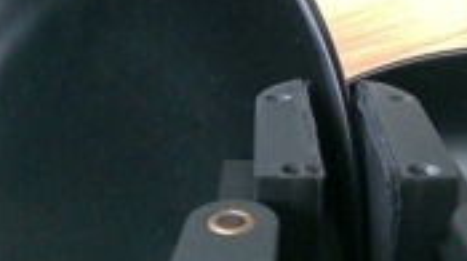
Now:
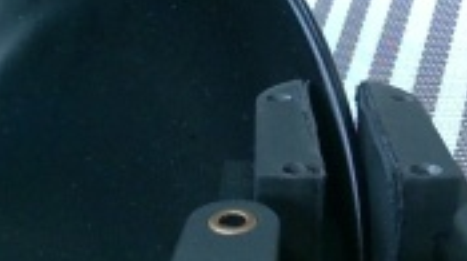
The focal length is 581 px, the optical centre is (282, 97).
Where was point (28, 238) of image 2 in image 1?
moved
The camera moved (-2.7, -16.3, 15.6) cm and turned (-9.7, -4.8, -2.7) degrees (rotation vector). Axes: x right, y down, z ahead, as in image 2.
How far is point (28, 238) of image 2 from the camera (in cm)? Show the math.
In image 1: it moved, so can't triangulate
Estimated depth ≈ 18.0 cm
